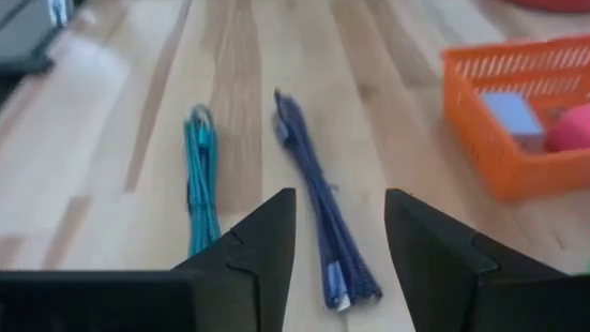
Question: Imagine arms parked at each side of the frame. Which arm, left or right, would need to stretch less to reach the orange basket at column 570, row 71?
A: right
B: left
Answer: A: right

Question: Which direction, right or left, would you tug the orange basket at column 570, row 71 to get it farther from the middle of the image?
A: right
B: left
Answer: A: right

